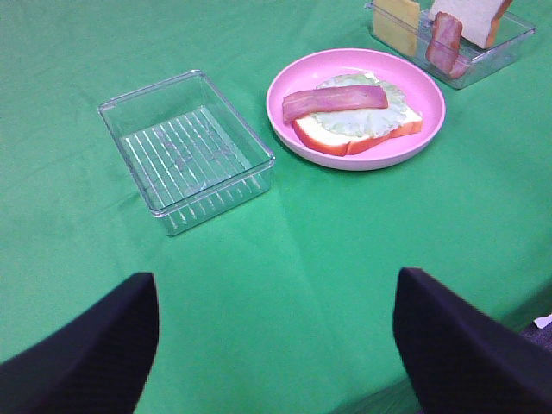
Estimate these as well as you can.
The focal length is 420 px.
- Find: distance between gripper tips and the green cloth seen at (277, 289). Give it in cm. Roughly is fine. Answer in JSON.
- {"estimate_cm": 27}
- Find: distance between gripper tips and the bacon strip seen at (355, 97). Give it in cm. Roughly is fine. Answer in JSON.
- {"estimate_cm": 43}
